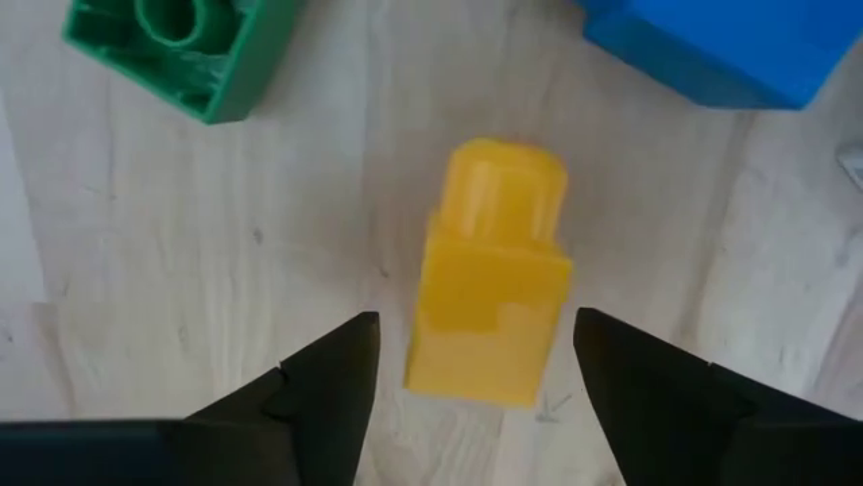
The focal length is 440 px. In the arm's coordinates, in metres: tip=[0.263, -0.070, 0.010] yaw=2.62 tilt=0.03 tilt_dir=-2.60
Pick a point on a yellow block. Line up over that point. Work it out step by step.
Yellow block: at (490, 277)
Going straight down, the gripper lands at: (475, 323)
Gap right in the picture ≈ 0.001 m
Gap up in the picture ≈ 0.018 m
Picture right, in the arm's axes = (cos(yaw), sin(yaw)) = (cos(2.62), sin(2.62)) = (-0.867, 0.498)
Picture up, in the arm's axes = (-sin(yaw), cos(yaw)) = (-0.498, -0.867)
Move = gap right · picture right + gap up · picture up = 0.001 · (-0.867, 0.498) + 0.018 · (-0.498, -0.867) = (-0.010, -0.015) m
Target = tip + move = (0.263, -0.070) + (-0.010, -0.015) = (0.253, -0.085) m
Length of the move = √((-0.010)² + (-0.015)²) = 0.018 m
Lined up before the move (within 0.02 m)? 0.018 < 0.02, so yes
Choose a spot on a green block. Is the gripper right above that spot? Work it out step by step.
Green block: at (182, 47)
Going straight down, the gripper lands at: (475, 323)
Gap right in the picture ≈ -0.061 m
Gap up in the picture ≈ 0.063 m
Picture right, in the arm's axes = (cos(yaw), sin(yaw)) = (cos(2.62), sin(2.62)) = (-0.867, 0.498)
Picture up, in the arm's axes = (-sin(yaw), cos(yaw)) = (-0.498, -0.867)
Move = gap right · picture right + gap up · picture up = -0.061 · (-0.867, 0.498) + 0.063 · (-0.498, -0.867) = (0.022, -0.085) m
Target = tip + move = (0.263, -0.070) + (0.022, -0.085) = (0.285, -0.155) m
Length of the move = √(0.022² + (-0.085)²) = 0.088 m
Lined up (within 0.02 m)? 0.088 ≥ 0.02, so no
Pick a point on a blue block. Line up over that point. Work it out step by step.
Blue block: at (715, 47)
Going straight down, the gripper lands at: (475, 323)
Gap right in the picture ≈ 0.041 m
Gap up in the picture ≈ 0.061 m
Picture right, in the arm's axes = (cos(yaw), sin(yaw)) = (cos(2.62), sin(2.62)) = (-0.867, 0.498)
Picture up, in the arm's axes = (-sin(yaw), cos(yaw)) = (-0.498, -0.867)
Move = gap right · picture right + gap up · picture up = 0.041 · (-0.867, 0.498) + 0.061 · (-0.498, -0.867) = (-0.066, -0.032) m
Target = tip + move = (0.263, -0.070) + (-0.066, -0.032) = (0.197, -0.102) m
Length of the move = √((-0.066)² + (-0.032)²) = 0.073 m
Lined up before the move (within 0.02 m)? 0.073 ≥ 0.02, so no
